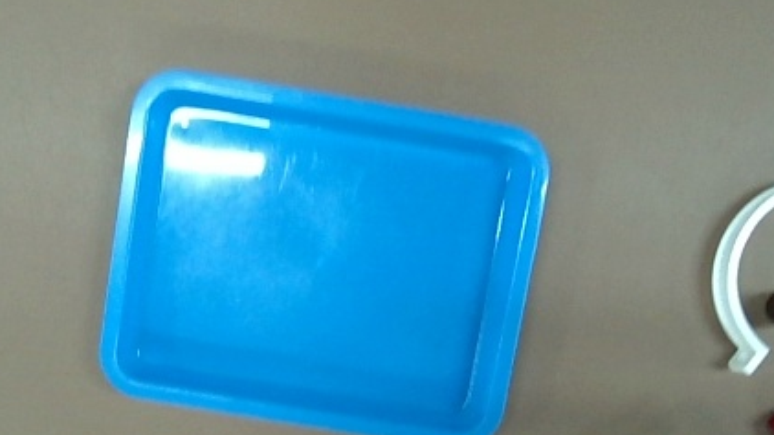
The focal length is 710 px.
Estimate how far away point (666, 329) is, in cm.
60.8
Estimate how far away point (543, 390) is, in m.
0.61
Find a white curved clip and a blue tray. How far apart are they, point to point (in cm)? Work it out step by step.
White curved clip: at (751, 353), depth ≈ 58.8 cm
Blue tray: at (323, 252), depth ≈ 59.9 cm
Offset across the image ≈ 36.6 cm
Depth offset = 59.9 − 58.8 = 1.1 cm
Distance = √(offset across the image² + depth offset²) = √(36.6² + 1.1²) = 36.6 cm
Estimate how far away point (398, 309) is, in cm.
60.4
